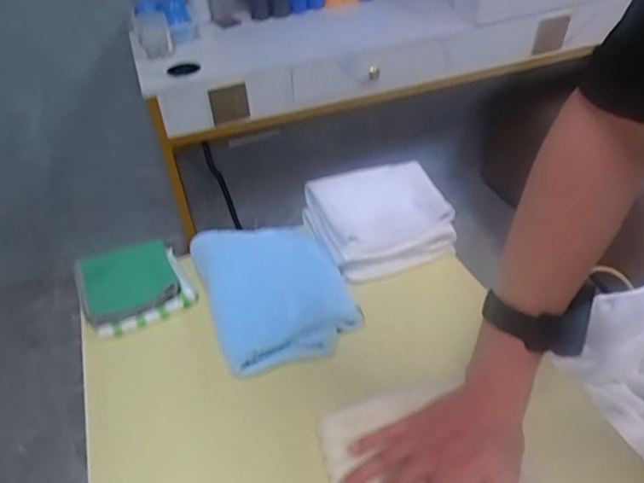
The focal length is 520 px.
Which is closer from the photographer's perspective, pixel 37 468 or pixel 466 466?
pixel 466 466

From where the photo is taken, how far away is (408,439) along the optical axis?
464 millimetres

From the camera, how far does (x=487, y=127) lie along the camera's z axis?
2085mm

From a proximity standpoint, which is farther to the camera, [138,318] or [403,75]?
[403,75]

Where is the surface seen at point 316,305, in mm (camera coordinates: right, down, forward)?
(-8, 78, 628)

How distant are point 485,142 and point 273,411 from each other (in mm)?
1691

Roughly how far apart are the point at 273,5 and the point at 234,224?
93.1 cm

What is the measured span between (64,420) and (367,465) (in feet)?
4.060

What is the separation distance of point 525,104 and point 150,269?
1818 mm

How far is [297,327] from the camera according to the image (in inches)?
23.57

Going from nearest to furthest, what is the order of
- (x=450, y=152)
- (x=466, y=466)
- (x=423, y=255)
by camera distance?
(x=466, y=466) → (x=423, y=255) → (x=450, y=152)

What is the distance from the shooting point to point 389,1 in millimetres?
1353

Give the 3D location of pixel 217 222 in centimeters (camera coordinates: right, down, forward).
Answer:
(-41.1, -7.6, 200.7)

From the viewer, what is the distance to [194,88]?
44.24 inches

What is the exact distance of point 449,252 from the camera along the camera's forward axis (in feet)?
2.336

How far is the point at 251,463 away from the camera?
654mm

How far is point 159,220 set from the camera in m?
1.782

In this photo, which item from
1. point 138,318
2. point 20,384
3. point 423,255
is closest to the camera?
point 138,318

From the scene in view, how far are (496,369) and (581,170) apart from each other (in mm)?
179

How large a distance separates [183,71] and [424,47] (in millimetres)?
577

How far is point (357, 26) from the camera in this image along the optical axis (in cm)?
131.8

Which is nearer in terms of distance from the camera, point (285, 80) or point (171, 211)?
point (285, 80)

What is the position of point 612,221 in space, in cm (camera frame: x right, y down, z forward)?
(21.7, -1.5, 40.0)
